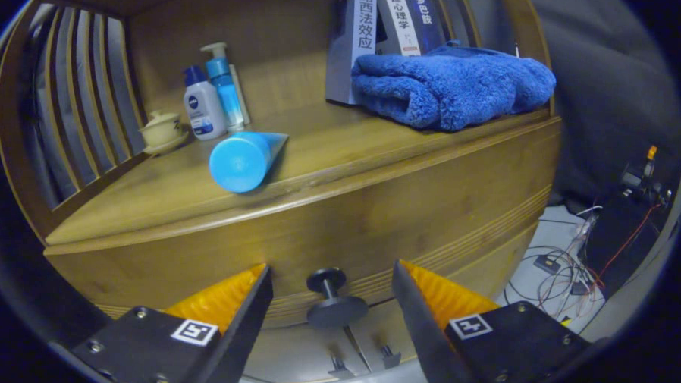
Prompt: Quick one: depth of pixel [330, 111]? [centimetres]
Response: 32.9 cm

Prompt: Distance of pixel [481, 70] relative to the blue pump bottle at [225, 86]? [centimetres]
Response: 35.5 cm

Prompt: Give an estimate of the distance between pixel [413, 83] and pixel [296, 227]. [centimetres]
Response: 13.3 cm

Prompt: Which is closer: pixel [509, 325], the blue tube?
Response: Pixel [509, 325]

